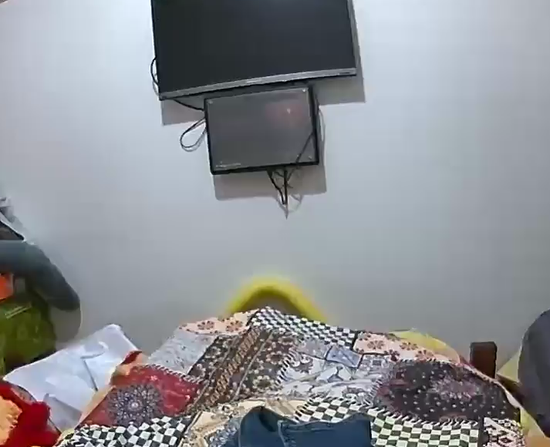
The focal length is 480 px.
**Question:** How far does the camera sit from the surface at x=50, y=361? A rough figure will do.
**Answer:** Somewhere near 1.16 m.

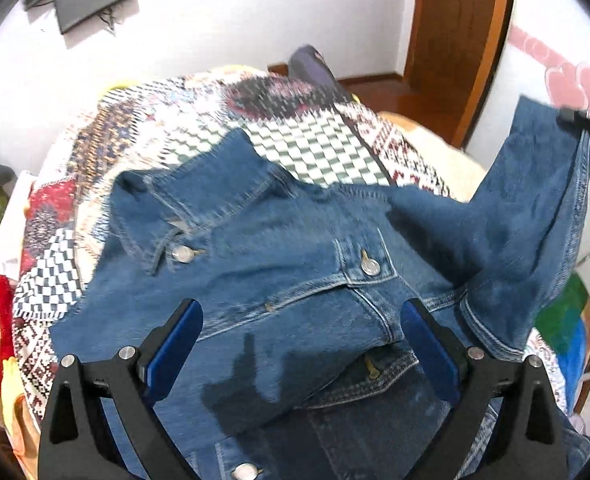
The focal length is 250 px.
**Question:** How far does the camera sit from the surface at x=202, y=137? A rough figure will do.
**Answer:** Somewhere near 0.31 m.

